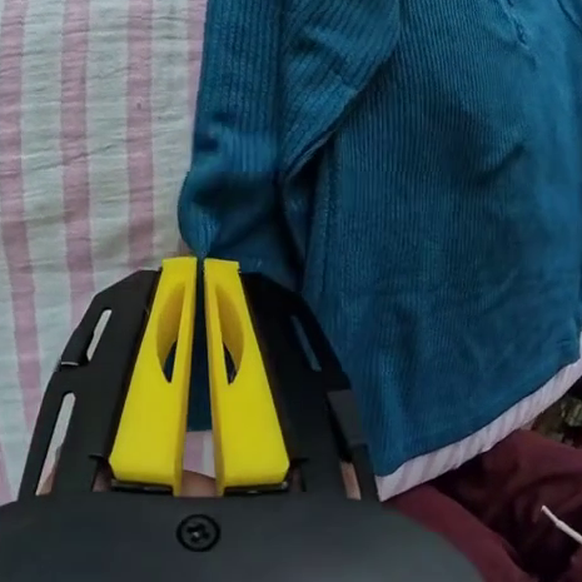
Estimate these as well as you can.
The range from the camera to pixel (x=16, y=280) is 130 mm.
The range from the camera to pixel (x=13, y=352) is 136 mm.
The range from the camera to pixel (x=86, y=99) is 127 mm.
